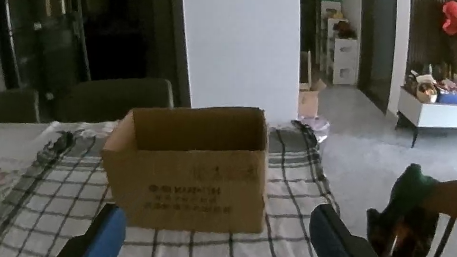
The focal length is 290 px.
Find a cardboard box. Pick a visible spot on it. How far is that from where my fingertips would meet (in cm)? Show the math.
Where the fingertips would meet: pixel (220, 206), depth ~ 12.9 cm
Cardboard box: pixel (190, 174), depth ~ 38.3 cm
Forward = object depth - fingertip depth = 38.3 - 12.9 = 25.4 cm
Right of the fingertips ~ -3.8 cm
Down from the fingertips ~ 2.8 cm
Straight-line distance = sqrt(forward**2 + right**2 + down**2) = sqrt(25.4**2 + (-3.8)**2 + 2.8**2) = 25.8 cm
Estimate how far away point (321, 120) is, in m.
1.91
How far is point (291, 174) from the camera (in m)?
0.56
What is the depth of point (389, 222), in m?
0.44
